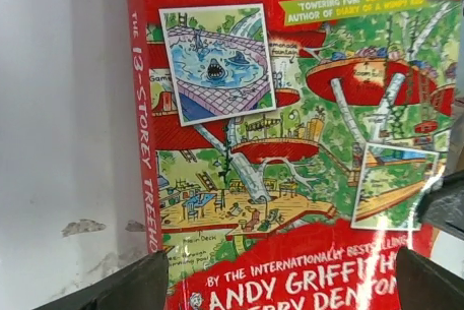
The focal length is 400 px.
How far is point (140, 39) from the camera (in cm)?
12.9
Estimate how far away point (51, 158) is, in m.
0.147
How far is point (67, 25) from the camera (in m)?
0.134
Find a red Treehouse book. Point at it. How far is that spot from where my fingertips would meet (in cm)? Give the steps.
Where the fingertips would meet: pixel (280, 259), depth ~ 14.9 cm
Red Treehouse book: pixel (295, 83), depth ~ 14.8 cm
Forward = object depth - fingertip depth = 14.8 - 14.9 = -0.1 cm
Right of the fingertips ~ 0.6 cm
Down from the fingertips ~ -6.5 cm
Distance = sqrt(forward**2 + right**2 + down**2) = sqrt((-0.1)**2 + 0.6**2 + (-6.5)**2) = 6.5 cm
